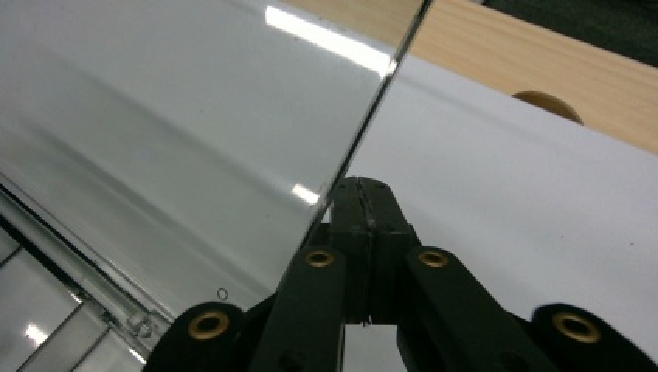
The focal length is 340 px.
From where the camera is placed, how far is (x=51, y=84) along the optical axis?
0.634 ft

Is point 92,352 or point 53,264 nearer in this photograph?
point 53,264

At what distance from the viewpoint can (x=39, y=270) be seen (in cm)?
14.3

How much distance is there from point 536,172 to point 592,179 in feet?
0.086

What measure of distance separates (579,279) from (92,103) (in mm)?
256

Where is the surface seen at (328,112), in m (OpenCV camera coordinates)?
(0.000, -0.039, 0.181)

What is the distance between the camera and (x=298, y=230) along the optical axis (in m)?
0.152

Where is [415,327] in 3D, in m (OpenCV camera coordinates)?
(0.018, 0.029, 0.069)

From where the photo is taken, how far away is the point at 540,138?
0.562 feet

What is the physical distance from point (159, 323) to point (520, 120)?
18.5 cm

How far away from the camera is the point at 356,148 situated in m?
0.171

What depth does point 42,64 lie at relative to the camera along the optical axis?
0.200 meters

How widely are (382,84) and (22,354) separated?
0.659 ft

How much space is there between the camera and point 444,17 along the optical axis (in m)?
0.248

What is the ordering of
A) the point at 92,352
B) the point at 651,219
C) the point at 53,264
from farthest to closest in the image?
the point at 651,219 > the point at 92,352 > the point at 53,264

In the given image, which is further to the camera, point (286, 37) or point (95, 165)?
point (286, 37)

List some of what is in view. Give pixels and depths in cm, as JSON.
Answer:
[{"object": "wooden strip", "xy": [543, 70], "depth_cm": 22.5}]

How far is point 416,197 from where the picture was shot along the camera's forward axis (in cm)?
15.8
